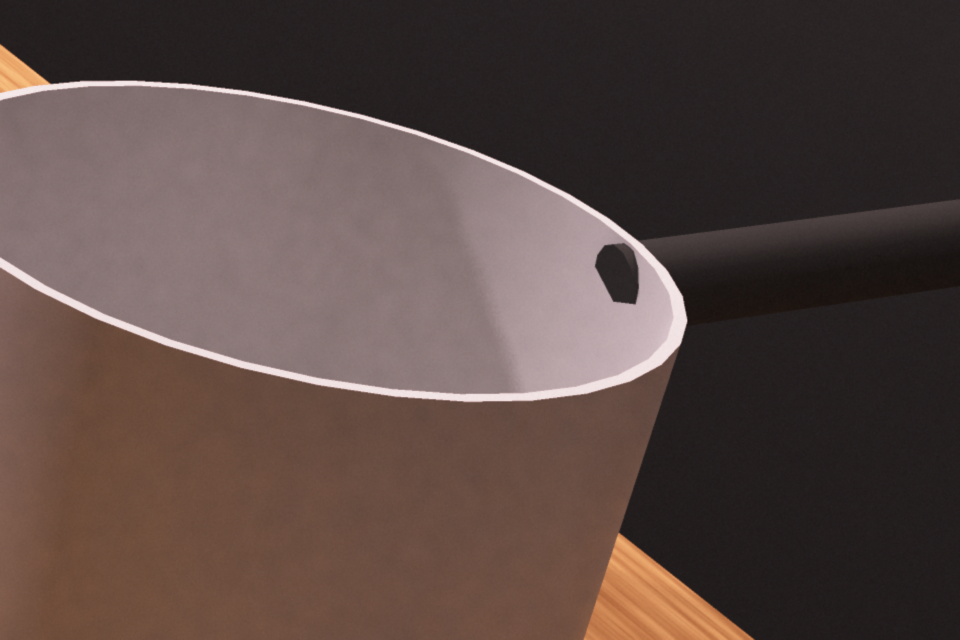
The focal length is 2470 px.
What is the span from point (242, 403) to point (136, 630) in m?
0.055

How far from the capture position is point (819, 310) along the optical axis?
3.376ft

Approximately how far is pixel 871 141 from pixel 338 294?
1.394 feet

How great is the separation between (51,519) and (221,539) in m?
0.035

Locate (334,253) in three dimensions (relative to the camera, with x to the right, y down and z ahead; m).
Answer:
(-0.037, -0.017, 0.627)

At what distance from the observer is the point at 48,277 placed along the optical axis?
1.977 feet

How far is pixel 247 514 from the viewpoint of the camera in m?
0.472

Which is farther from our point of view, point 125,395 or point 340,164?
point 340,164

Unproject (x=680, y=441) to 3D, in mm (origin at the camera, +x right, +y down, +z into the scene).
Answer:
(89, 54, 1099)

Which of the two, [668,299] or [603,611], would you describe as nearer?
[668,299]

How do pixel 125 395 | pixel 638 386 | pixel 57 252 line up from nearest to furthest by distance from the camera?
1. pixel 125 395
2. pixel 638 386
3. pixel 57 252

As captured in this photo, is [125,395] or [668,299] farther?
[668,299]

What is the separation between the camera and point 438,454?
47.4cm

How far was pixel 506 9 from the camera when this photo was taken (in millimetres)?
1177

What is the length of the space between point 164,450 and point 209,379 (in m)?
0.018

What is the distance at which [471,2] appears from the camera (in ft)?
3.929

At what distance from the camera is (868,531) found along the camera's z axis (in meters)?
1.014

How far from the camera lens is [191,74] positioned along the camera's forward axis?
139.6 centimetres

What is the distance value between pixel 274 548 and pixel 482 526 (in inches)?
1.66

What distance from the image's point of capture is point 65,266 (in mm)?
605

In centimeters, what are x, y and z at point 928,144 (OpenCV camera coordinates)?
(17.8, -7.0, 97.9)

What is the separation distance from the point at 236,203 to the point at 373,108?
648 mm

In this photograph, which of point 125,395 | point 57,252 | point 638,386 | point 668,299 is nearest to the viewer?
point 125,395
